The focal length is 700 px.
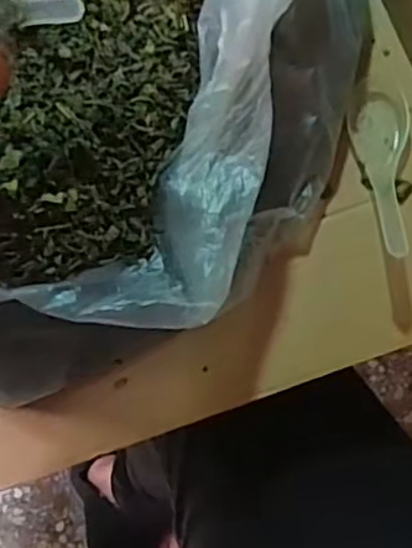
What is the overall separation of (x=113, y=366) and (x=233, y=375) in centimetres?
6.2

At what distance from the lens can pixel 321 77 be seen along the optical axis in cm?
35.3

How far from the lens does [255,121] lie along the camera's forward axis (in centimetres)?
31.6

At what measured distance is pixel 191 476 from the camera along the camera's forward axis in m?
0.429

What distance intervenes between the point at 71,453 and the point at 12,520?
0.572 metres

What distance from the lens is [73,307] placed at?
28.4cm

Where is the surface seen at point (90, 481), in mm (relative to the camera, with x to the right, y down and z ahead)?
(-129, 232, 768)

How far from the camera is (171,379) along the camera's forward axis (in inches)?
14.04

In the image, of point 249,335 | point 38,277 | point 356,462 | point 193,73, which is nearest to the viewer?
point 38,277

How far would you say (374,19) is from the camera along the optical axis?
1.364 ft

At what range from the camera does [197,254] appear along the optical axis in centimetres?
30.5

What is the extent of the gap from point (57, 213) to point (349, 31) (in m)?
0.184

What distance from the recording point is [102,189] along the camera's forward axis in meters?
0.310

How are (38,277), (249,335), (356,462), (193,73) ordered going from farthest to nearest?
1. (356,462)
2. (249,335)
3. (193,73)
4. (38,277)

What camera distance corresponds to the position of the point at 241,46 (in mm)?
303

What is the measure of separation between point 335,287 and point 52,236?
0.155 m

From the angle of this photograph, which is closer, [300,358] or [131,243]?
[131,243]

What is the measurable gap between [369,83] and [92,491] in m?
0.541

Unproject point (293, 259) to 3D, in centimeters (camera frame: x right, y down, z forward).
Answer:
(4.7, -0.8, 37.7)

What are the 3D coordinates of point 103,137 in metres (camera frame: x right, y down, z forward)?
(-0.045, -0.059, 0.311)

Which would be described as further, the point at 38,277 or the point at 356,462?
the point at 356,462

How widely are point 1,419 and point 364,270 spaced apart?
0.669ft

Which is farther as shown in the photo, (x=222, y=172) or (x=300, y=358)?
(x=300, y=358)
